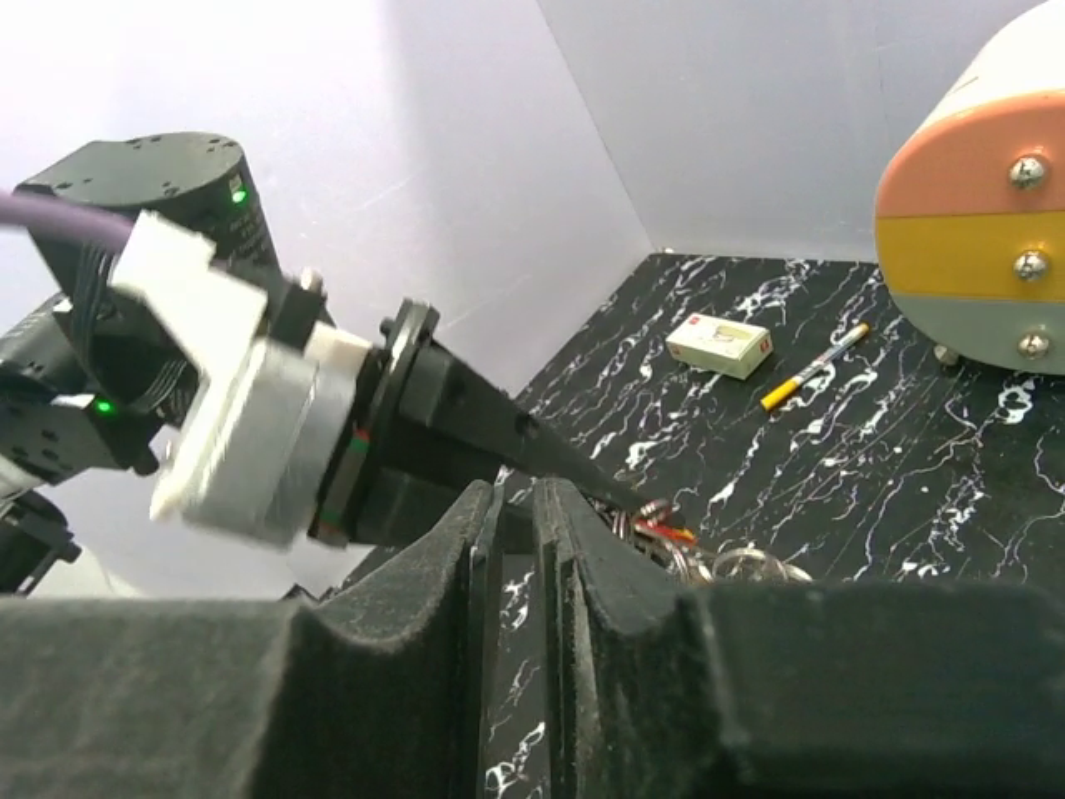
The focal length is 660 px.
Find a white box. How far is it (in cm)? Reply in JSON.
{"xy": [708, 342], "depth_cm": 75.1}
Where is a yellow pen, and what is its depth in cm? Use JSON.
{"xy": [789, 387], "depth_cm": 67.5}
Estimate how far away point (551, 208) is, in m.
0.945
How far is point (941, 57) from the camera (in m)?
0.589
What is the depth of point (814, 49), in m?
0.660
